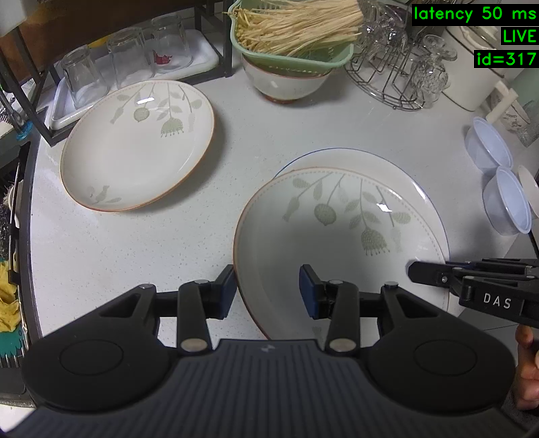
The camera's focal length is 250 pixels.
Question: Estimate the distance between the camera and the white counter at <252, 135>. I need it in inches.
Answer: 11.3 inches

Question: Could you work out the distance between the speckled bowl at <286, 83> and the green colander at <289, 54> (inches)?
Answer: 1.4 inches

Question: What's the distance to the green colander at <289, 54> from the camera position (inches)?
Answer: 9.5 inches

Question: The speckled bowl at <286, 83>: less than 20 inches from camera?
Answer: yes

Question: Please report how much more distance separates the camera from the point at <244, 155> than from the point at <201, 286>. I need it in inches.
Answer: 6.7 inches

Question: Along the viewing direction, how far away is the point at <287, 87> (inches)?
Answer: 10.4 inches

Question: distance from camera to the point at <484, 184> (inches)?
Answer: 12.5 inches

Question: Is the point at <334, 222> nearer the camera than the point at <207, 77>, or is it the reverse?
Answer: the point at <334, 222>

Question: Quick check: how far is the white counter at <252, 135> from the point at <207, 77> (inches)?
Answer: 5.0 inches

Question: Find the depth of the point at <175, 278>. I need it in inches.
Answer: 8.2 inches

